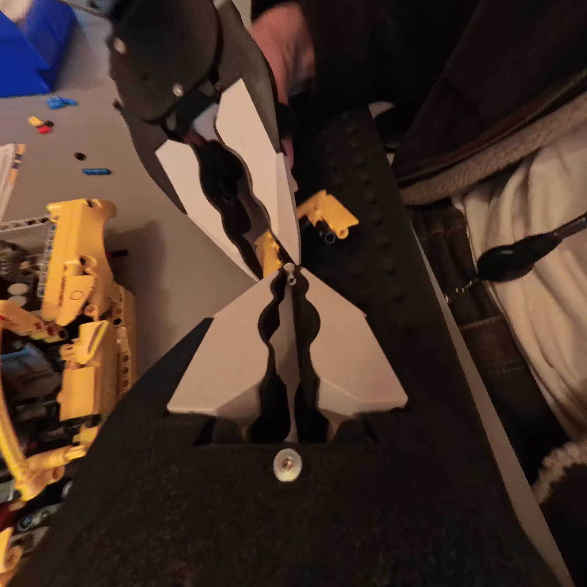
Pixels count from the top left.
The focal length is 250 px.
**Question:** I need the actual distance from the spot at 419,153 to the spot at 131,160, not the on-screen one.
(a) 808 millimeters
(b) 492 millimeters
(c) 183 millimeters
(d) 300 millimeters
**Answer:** d

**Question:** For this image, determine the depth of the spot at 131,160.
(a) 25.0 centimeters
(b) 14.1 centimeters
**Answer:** a

